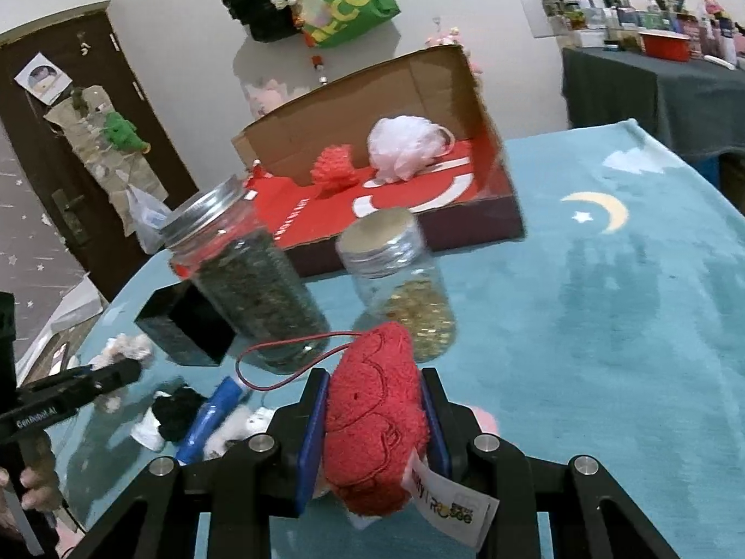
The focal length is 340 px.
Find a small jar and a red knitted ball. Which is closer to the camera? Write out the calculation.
Small jar: at (387, 258), depth ≈ 14.7 cm
Red knitted ball: at (374, 418), depth ≈ 9.1 cm
Compare the depths: 9.1 < 14.7
Closer: red knitted ball
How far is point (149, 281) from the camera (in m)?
0.54
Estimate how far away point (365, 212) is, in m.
0.35
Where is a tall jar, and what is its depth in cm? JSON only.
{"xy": [220, 246], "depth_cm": 16.3}
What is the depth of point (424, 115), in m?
0.40
